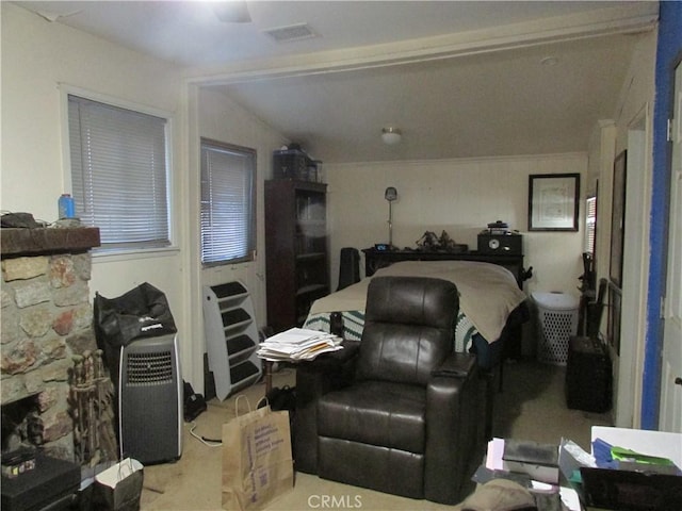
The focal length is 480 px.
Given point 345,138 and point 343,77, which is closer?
point 343,77

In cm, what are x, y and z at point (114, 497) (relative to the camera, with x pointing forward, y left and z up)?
(219, 103, -111)

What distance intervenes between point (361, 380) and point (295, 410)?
1.50 ft

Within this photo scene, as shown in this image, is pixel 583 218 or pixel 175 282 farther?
pixel 583 218

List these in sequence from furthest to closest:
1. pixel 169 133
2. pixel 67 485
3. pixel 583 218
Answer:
pixel 583 218 → pixel 169 133 → pixel 67 485

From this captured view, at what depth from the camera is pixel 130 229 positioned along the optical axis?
10.4ft

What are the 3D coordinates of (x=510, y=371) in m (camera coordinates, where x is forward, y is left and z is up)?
(4.46, -1.58, -1.07)

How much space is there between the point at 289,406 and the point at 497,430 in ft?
4.61

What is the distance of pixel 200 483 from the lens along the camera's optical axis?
257 centimetres

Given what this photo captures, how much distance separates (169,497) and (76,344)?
958mm

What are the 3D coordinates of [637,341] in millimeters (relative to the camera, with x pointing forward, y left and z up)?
(2453, -1515, -438)

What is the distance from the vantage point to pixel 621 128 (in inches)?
129

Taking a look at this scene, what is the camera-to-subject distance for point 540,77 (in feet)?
11.1

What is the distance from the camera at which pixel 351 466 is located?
2.50 metres

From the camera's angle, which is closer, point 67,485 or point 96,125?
point 67,485

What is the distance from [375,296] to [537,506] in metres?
1.96

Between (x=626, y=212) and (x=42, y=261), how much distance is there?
3.27 m

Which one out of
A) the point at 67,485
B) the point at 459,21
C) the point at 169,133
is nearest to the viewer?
the point at 67,485

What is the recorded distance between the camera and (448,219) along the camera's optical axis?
5.32m

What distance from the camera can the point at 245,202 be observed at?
14.6 feet

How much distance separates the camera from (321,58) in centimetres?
302

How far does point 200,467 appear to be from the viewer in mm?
2736

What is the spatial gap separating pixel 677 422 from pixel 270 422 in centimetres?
176
